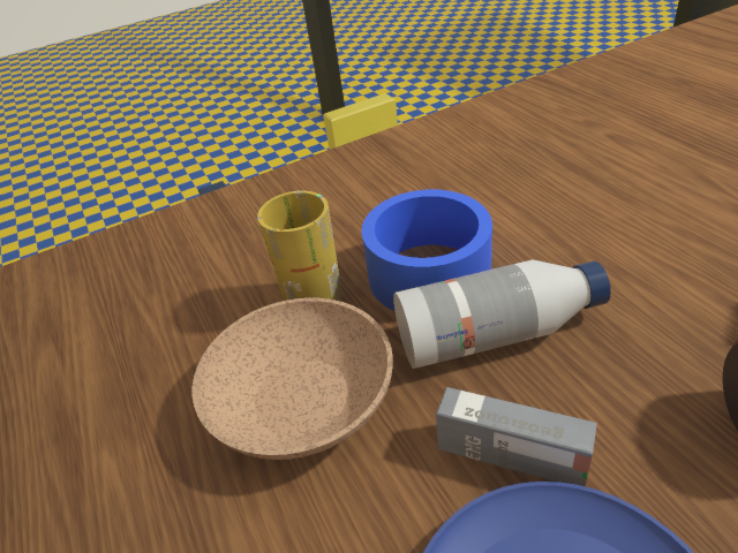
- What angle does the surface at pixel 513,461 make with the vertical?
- 0 deg
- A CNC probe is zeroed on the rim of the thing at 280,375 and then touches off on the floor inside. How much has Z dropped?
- 2.9 cm
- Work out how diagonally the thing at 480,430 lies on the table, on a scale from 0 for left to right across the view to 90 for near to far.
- 22 deg
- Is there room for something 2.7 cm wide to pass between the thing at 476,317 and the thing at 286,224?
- Yes
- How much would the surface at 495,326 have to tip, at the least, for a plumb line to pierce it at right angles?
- 70 deg
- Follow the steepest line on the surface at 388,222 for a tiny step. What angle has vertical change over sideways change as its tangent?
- 90 deg
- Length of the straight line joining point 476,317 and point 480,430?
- 7.5 cm
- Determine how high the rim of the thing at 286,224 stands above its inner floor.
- 7.8 cm
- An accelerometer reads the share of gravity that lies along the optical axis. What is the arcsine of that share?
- 40 deg
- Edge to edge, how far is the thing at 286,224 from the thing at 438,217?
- 2.1 cm
